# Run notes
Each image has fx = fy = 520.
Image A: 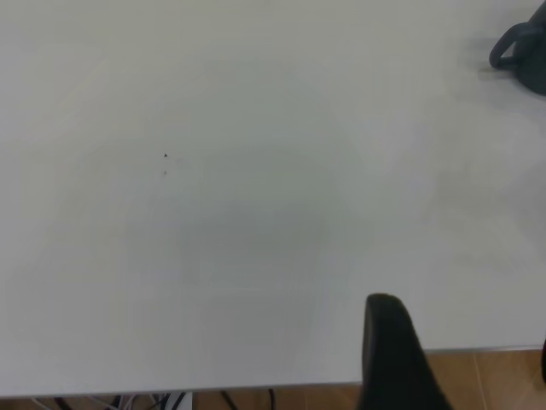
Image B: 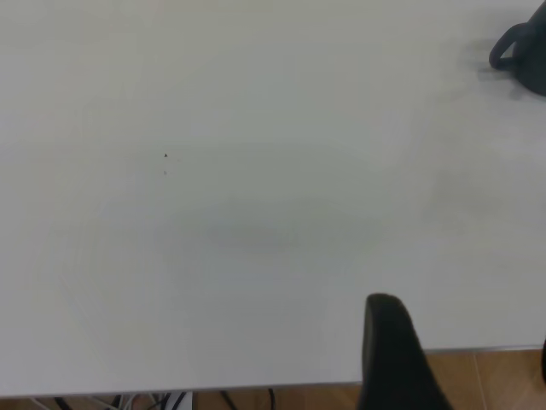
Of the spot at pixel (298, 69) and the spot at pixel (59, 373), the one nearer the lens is the spot at pixel (59, 373).
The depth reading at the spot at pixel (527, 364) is 1.41 m.
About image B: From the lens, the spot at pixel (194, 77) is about 0.60 m away.
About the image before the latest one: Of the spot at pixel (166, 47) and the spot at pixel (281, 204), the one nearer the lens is the spot at pixel (281, 204).
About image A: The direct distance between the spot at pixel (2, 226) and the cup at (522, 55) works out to 0.55 m.
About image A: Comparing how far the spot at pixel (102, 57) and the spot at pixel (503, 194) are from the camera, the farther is the spot at pixel (102, 57).
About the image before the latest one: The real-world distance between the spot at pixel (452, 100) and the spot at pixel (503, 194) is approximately 0.12 m.
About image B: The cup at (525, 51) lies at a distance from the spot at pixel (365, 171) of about 0.20 m.
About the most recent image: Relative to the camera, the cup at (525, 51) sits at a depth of 0.53 m.
